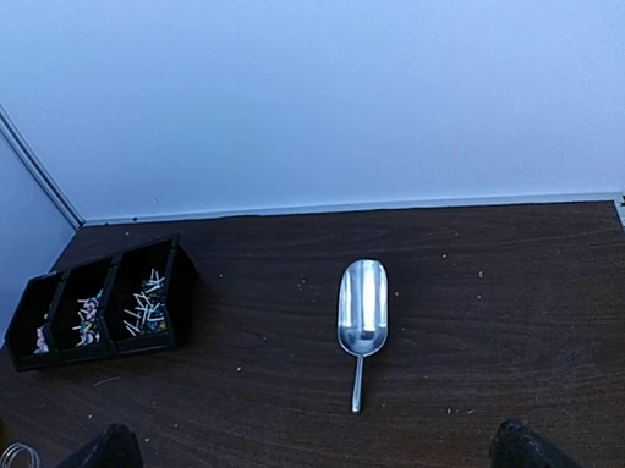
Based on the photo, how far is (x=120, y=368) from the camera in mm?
563

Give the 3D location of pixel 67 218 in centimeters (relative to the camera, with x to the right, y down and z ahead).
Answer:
(-62.2, -3.9, 93.1)

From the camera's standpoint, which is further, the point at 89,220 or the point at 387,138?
the point at 89,220

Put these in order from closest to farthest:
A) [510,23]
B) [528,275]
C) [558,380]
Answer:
[558,380] < [510,23] < [528,275]

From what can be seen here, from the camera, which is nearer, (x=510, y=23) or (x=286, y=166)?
(x=510, y=23)

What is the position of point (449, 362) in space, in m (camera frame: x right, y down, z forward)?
(0.154, 0.144, 0.435)

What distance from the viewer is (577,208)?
0.522 meters

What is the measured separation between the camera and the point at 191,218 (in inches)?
31.15

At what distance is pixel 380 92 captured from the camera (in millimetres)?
531

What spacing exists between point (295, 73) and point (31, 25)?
1.649 ft

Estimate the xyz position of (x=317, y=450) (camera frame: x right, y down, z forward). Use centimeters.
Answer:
(0.6, 23.3, 40.7)

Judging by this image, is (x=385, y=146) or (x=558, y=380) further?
(x=385, y=146)

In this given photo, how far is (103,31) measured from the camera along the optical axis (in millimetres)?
549

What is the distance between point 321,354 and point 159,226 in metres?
0.474

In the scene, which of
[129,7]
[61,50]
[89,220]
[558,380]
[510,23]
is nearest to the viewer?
[558,380]

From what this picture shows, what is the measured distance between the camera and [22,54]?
60.8 centimetres

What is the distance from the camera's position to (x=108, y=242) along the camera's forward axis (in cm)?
82.3

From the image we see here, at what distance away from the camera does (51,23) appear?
550 millimetres

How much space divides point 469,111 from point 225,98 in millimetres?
355

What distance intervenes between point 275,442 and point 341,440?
0.248ft

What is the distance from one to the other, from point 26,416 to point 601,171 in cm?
99.6

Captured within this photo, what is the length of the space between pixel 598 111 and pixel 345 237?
41.4cm

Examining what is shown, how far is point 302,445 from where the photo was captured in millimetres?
416
